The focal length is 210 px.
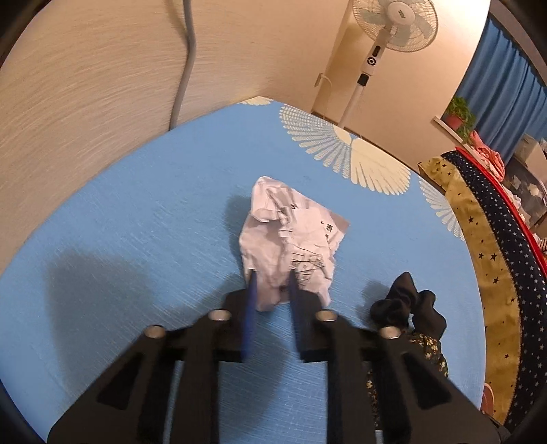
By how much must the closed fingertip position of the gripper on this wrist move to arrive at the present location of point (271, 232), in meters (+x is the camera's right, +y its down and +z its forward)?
(-0.001, -0.029, 0.003)

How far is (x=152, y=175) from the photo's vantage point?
154mm

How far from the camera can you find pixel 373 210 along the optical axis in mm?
229

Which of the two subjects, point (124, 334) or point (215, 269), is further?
point (215, 269)

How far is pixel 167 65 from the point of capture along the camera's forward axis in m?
0.14

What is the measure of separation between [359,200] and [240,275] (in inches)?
6.66

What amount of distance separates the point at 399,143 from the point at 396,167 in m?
1.12

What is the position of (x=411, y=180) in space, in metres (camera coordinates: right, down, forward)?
(0.253, -0.079, 0.324)

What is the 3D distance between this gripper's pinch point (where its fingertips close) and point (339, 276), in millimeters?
56

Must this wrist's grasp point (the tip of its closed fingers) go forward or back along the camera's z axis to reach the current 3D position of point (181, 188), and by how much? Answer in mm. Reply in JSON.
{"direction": "forward", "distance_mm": 27}

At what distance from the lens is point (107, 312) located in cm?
8.6

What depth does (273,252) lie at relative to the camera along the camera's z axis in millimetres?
128

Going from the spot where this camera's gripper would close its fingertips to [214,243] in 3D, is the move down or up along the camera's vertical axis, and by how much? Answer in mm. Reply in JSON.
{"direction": "up", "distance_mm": 21}

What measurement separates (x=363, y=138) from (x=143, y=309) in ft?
4.76

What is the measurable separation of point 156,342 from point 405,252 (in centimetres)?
23.5

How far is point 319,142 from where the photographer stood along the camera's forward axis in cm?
29.7

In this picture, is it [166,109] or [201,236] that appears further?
[166,109]

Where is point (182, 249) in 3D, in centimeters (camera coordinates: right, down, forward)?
(-6.0, 1.7, 12.8)

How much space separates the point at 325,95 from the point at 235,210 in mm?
1302

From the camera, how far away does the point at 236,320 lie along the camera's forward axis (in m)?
0.08

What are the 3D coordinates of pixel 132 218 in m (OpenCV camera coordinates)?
(-0.101, -0.004, 0.127)

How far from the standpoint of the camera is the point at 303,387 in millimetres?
95

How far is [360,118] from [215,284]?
1377 mm

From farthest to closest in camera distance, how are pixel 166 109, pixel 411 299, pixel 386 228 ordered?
pixel 386 228 > pixel 166 109 > pixel 411 299

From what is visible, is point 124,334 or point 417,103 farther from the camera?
point 417,103

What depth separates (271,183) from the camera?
14.9 centimetres

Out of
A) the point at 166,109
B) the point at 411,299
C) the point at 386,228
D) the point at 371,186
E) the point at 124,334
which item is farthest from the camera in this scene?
the point at 371,186
